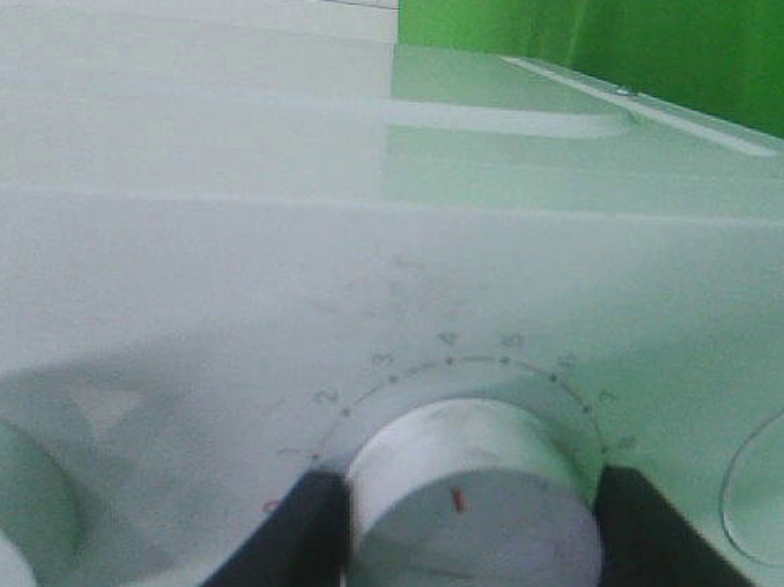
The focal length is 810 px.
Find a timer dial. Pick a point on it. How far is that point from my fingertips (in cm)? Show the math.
Where the fingertips would meet: at (462, 537), depth ≈ 12.0 cm
Timer dial: at (479, 561), depth ≈ 10.6 cm
Forward = object depth - fingertip depth = 10.6 - 12.0 = -1.4 cm
Right of the fingertips ≈ 0.2 cm
Down from the fingertips ≈ -0.1 cm
Straight-line distance = √(forward² + right² + down²) = √((-1.4)² + 0.2² + (-0.1)²) = 1.4 cm
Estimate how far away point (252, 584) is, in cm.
8.4
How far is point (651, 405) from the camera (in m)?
0.124
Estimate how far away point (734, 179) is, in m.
0.141
